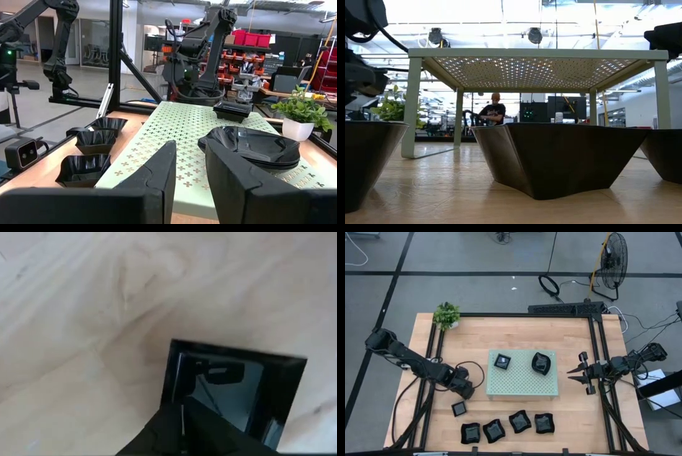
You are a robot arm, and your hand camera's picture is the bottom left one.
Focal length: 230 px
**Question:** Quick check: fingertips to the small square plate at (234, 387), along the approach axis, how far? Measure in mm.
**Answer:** Around 11 mm

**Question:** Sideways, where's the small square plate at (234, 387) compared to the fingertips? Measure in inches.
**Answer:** Right by 1.1 in

